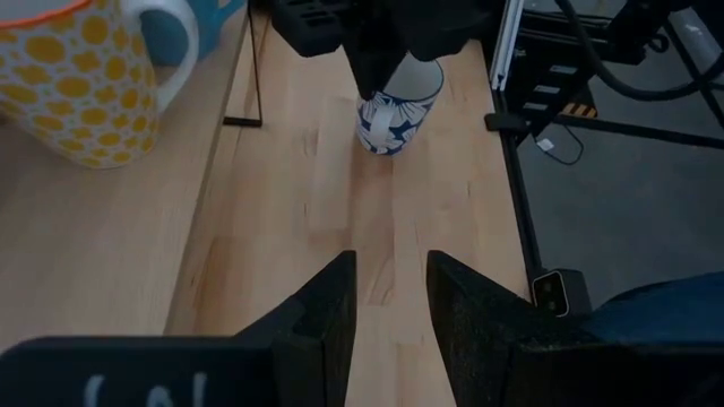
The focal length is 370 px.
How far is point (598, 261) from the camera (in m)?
1.418
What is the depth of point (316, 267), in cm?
37.3
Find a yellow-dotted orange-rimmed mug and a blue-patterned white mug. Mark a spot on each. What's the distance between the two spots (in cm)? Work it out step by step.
Yellow-dotted orange-rimmed mug: at (82, 95), depth ≈ 17.3 cm
Blue-patterned white mug: at (393, 113), depth ≈ 37.6 cm
Gap across the image ≈ 16.9 cm
Depth gap = 37.6 − 17.3 = 20.3 cm
Total distance = √(gap across the image² + depth gap²) = √(16.9² + 20.3²) = 26.4 cm
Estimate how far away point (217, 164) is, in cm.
40.9
